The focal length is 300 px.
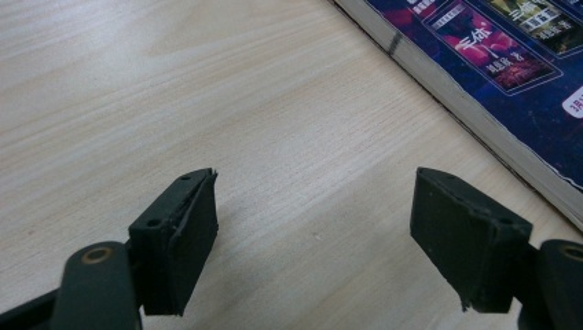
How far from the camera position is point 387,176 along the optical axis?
12.7cm

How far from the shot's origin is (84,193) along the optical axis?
0.369 ft

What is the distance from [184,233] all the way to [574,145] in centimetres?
15.7

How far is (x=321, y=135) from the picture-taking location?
133 millimetres

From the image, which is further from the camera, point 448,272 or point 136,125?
point 136,125

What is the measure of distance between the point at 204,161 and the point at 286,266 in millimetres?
53

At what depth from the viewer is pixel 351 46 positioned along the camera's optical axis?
15.8 cm

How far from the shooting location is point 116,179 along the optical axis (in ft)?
0.380

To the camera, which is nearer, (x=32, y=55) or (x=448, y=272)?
(x=448, y=272)

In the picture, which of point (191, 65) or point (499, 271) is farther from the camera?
point (191, 65)

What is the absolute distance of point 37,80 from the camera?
0.432 feet

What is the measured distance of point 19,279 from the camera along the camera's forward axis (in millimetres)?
98

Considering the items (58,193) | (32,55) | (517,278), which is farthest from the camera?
(32,55)

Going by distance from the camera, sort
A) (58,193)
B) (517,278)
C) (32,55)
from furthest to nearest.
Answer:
(32,55) → (58,193) → (517,278)

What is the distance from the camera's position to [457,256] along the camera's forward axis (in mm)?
74

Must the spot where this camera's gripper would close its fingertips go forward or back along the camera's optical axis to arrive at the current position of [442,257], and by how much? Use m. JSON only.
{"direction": "back", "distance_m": 0.034}

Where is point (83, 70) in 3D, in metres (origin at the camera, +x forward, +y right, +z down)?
(0.136, -0.096, -0.044)

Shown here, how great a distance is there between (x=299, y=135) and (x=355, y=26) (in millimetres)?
78

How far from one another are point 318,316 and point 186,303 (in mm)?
50

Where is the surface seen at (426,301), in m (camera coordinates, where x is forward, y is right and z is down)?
(0.106, 0.049, 0.049)

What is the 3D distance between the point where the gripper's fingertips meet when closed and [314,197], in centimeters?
0.8

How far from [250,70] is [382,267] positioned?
105 mm

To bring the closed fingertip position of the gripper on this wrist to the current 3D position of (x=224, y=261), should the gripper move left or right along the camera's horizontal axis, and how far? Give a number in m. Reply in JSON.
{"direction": "left", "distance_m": 0.033}

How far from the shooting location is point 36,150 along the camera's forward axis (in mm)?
118

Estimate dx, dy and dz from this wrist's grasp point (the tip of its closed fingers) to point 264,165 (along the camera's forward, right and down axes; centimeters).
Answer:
(1.1, -2.1, -0.7)

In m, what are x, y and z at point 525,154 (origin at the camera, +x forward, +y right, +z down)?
(0.122, 0.097, -0.004)
